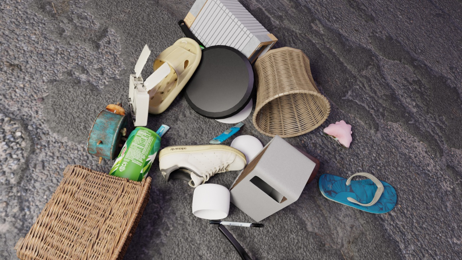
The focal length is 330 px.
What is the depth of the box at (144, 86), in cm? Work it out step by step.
Opposite edges: (146, 44), (134, 126)
Actual size parallel to the image plane ≈ 21.5 cm
Apparent size = √((146 - 134)² + (126 - 44)²) = 83 px
Distance from the camera = focal length × actual size / apparent size = 330 × 21.5 / 83 = 85.5 cm
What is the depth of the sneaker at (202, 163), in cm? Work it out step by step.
Opposite edges: (159, 167), (246, 165)
Actual size parallel to the image plane ≈ 23.1 cm
Apparent size = √((246 - 159)² + (167 - 165)²) = 87 px
Distance from the camera = focal length × actual size / apparent size = 330 × 23.1 / 87 = 87.6 cm
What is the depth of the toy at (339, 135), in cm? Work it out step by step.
Opposite edges: (324, 128), (349, 146)
Actual size parallel to the image plane ≈ 10.6 cm
Apparent size = √((349 - 324)² + (146 - 128)²) = 31 px
Distance from the camera = focal length × actual size / apparent size = 330 × 10.6 / 31 = 112.8 cm
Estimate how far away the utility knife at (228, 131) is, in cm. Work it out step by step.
Opposite edges: (211, 143), (243, 123)
Actual size parallel to the image plane ≈ 10.9 cm
Apparent size = √((243 - 211)² + (143 - 123)²) = 38 px
Distance from the camera = focal length × actual size / apparent size = 330 × 10.9 / 38 = 94.7 cm
